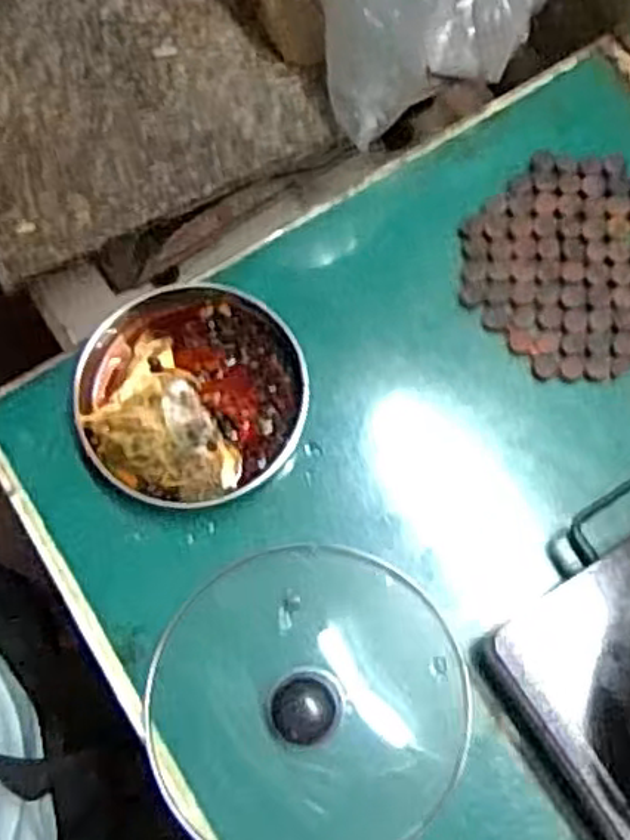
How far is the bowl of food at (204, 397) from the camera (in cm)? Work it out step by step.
Endpoints: (73, 397), (309, 397)
Physical size ≈ 16.7 cm
Size in the image = 309 - 73 = 236 px
Focal length ≈ 940 px
Distance from the camera = focal length · physical size / size in the image = 940 · 16.7 / 236 = 66.5 cm
